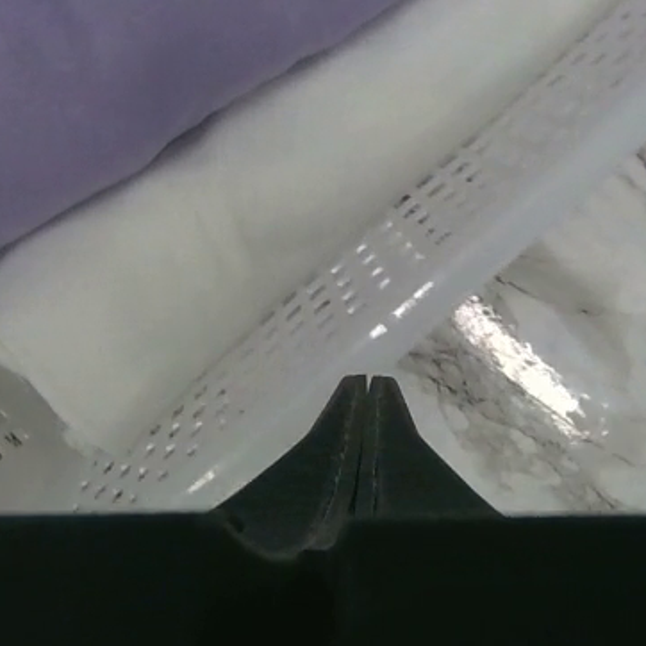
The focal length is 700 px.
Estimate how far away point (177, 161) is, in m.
0.209
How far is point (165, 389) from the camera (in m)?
0.224
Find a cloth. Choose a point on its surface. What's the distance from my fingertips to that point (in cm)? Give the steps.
Where the fingertips would meet: pixel (370, 392), depth ≈ 14.9 cm
Cloth: pixel (111, 306), depth ≈ 21.0 cm
Ahead = object depth − fingertip depth = 21.0 − 14.9 = 6.1 cm
Right of the fingertips ≈ -8.0 cm
Down from the fingertips ≈ -1.8 cm
Total distance = √(ahead² + right² + down²) = √(6.1² + (-8.0)² + (-1.8)²) = 10.2 cm
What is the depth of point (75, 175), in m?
0.196
